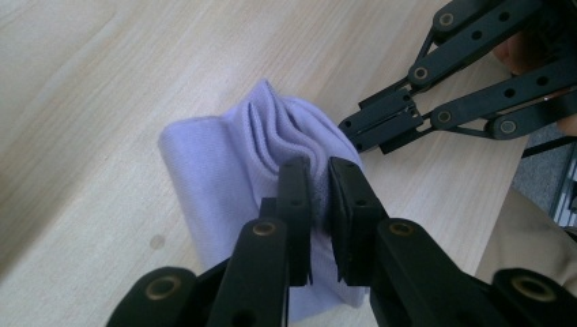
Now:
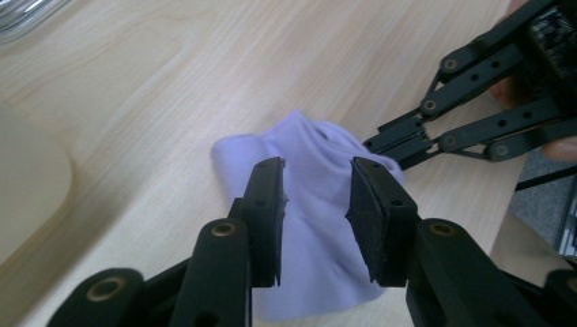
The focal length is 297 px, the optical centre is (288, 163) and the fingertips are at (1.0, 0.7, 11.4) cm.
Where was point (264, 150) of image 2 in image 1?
[227, 135]
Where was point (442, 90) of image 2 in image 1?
[436, 53]
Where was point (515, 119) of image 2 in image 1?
[526, 87]
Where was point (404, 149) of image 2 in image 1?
[390, 128]
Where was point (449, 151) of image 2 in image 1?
[443, 129]
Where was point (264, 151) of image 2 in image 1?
[227, 137]
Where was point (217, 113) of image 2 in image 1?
[165, 92]
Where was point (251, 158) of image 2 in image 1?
[211, 146]
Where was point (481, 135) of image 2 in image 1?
[482, 108]
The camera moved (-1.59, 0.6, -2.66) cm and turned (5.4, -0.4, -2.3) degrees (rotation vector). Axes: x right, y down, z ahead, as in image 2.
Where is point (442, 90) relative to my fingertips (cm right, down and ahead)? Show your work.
In image 1: (436, 53)
Lens distortion: small
Corrected for the turn = (436, 53) rotated by (-5.4, 0.4, 2.3) degrees = (438, 89)
Disparity in x = 438 - 442 = -4 px, too small to triangulate
Estimated depth ≈ 14.7 cm
Right of the camera = (x - centre x) * depth / focal length = (442 - 288) * 14.7 / 297 = 7.6 cm
Down from the camera = (y - centre y) * depth / focal length = (90 - 163) * 14.7 / 297 = -3.6 cm
Offset = (right, down, depth) - fingertips = (7.6, -3.6, 14.7) - (1.0, 0.7, 11.4) = (6.6, -4.3, 3.3) cm
If I closed now, would that point be between the fingertips? no
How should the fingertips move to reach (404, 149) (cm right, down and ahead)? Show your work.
In image 1: (390, 128)
Lens distortion: small
Corrected for the turn = (390, 128) rotated by (-5.4, 0.4, 2.3) degrees = (392, 160)
Disparity in x = 392 - 404 = -12 px
Pixels from centre = 392 - 288 = 104 px
Depth = (focal length * move right - pixels from centre * move ahead) / disparity = (297 * (-1.59) - 104 * (-2.66)) / (-12) = (-472.23 - (-276.64)) / (-12) = -195.59 / (-12) = 16.3 cm
Right of the camera = (x - centre x) * depth / focal length = (404 - 288) * 16.3 / 297 = 6.4 cm
Down from the camera = (y - centre y) * depth / focal length = (149 - 163) * 16.3 / 297 = -0.8 cm
Offset = (right, down, depth) - fingertips = (6.4, -0.8, 16.3) - (1.0, 0.7, 11.4) = (5.4, -1.5, 4.9) cm
If I closed now, would that point be between the fingertips? no
